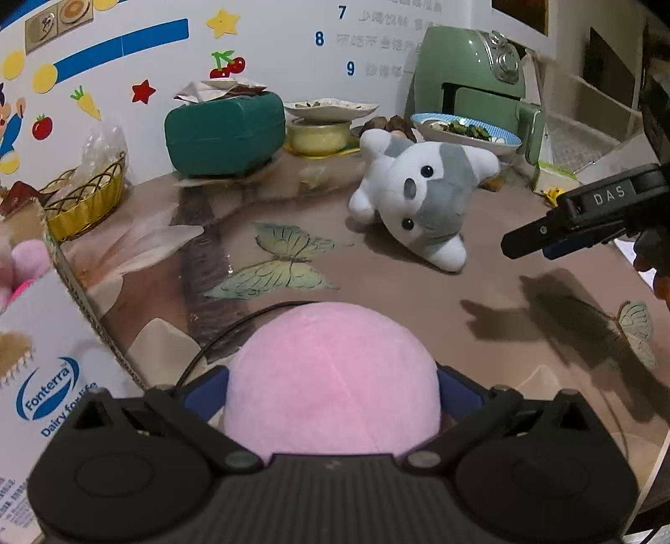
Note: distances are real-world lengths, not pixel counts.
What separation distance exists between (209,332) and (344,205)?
0.244 m

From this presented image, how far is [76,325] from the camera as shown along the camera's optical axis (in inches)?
4.41

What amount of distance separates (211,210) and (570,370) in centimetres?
45.8

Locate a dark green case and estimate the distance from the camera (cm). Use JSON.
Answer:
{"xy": [225, 134], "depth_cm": 42.3}

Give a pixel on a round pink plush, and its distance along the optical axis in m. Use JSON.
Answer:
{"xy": [330, 381], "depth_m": 0.108}

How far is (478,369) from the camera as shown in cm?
20.9

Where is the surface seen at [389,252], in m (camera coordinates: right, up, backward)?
(0.059, 0.044, -0.319)

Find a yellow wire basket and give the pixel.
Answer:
(83, 201)

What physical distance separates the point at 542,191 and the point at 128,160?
820 millimetres

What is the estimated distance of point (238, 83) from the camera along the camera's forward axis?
38.5 centimetres

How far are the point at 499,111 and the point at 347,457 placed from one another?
2.090ft

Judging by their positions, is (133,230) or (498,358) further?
(133,230)

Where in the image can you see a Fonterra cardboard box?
[41, 356]

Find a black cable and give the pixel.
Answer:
(217,339)

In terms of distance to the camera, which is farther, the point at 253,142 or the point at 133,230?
the point at 253,142

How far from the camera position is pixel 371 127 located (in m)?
0.592

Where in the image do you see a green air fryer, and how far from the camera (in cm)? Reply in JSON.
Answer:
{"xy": [473, 80], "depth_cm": 46.8}

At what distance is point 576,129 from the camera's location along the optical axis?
0.667 m

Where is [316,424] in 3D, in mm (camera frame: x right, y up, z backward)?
(-5, -43, -98)

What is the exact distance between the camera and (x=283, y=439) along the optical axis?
9.7 centimetres

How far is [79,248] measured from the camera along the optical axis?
355 millimetres

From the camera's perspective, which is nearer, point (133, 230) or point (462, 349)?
point (462, 349)

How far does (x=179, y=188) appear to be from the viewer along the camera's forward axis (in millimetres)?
481
